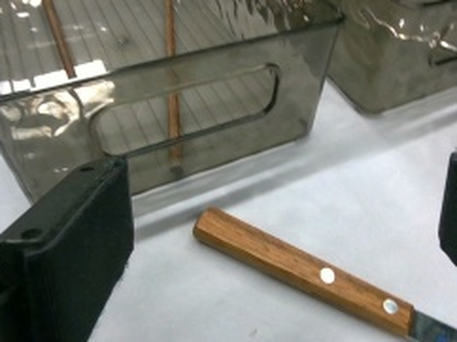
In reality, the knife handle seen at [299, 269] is 1.5 centimeters wide.
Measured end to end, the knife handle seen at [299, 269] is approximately 9.7 centimeters.
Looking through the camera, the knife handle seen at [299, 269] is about 17.3 centimeters away.
